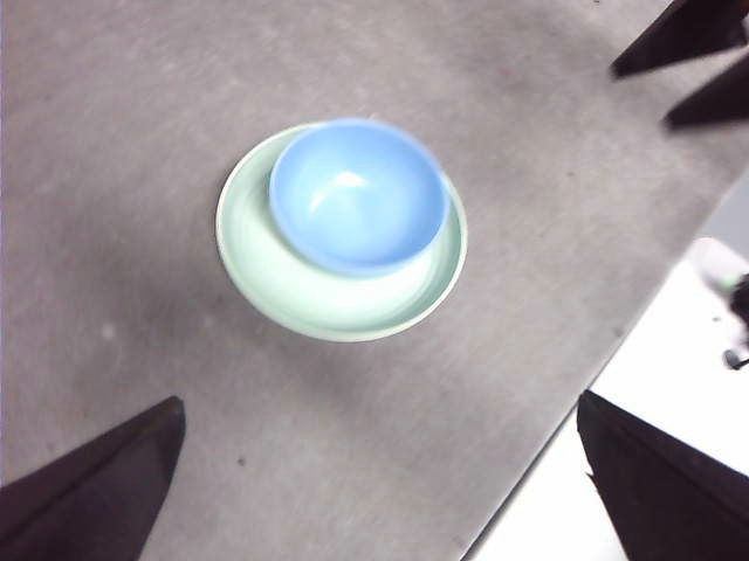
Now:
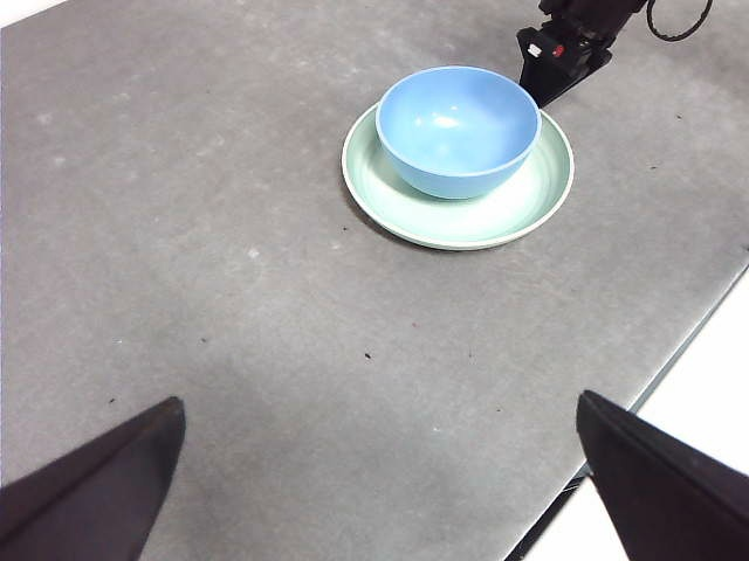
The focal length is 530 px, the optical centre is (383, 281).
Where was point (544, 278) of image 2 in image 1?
[428, 364]
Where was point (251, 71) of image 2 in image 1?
[104, 72]
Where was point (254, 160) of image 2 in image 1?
[109, 202]
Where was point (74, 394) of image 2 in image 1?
out of view
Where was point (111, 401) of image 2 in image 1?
out of view
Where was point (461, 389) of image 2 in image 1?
[339, 498]
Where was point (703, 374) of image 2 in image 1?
[565, 469]
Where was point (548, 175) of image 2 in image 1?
[440, 243]
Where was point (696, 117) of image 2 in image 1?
[587, 174]
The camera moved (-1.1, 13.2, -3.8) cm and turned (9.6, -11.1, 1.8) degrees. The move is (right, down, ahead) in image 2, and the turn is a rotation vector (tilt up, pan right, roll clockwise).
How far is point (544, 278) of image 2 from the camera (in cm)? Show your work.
Match in image 1: (428, 364)
Lens distortion: small
With the camera's turn undone = (428, 364) rotated by (-9.6, 11.1, -1.8) degrees = (543, 460)
Shift in y = 460 − 278 = 182 px
Pixels from centre = 460 − 281 = 179 px
Depth = (focal length × move down − pixels from centre × move ahead) ÷ shift = (530 × 13.2 − 179 × (-3.8)) ÷ 182 = (6996 − (-680.2)) ÷ 182 = 7676.2 ÷ 182 = 42.2 cm
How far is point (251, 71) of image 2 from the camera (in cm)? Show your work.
Match in image 1: (104, 72)
Lens distortion: small
With the camera's turn undone = (104, 72) rotated by (-9.6, 11.1, -1.8) degrees = (230, 187)
Shift in y = 187 − 71 = 116 px
Pixels from centre = 187 − 281 = -94 px
Depth = (focal length × move down − pixels from centre × move ahead) ÷ shift = (530 × 13.2 − (-94) × (-3.8)) ÷ 116 = (6996 − 357.2) ÷ 116 = 6638.8 ÷ 116 = 57.2 cm
